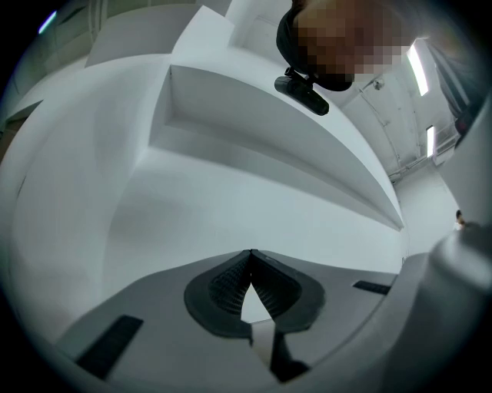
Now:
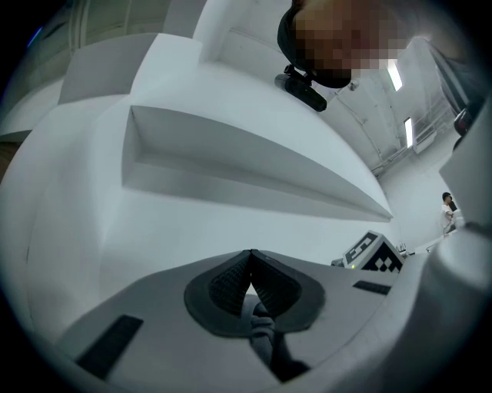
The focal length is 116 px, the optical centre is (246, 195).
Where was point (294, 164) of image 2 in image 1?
[324, 146]
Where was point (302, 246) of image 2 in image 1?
[324, 231]
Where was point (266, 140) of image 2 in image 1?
[301, 115]
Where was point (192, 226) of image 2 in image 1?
[219, 191]
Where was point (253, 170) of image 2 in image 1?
[282, 147]
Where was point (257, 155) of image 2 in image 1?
[289, 130]
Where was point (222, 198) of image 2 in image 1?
[251, 168]
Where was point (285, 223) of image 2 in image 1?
[310, 205]
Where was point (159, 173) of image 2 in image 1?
[188, 137]
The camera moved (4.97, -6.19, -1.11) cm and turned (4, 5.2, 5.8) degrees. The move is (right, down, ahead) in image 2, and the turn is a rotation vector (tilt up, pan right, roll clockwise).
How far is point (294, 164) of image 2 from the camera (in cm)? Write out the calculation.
Same point in image 1: (324, 146)
Lens distortion: too large to triangulate
Depth by eye ≈ 39.1 cm
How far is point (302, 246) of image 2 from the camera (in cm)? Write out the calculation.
Same point in image 1: (324, 231)
Lens distortion: too large to triangulate
Depth by eye ≈ 38.6 cm
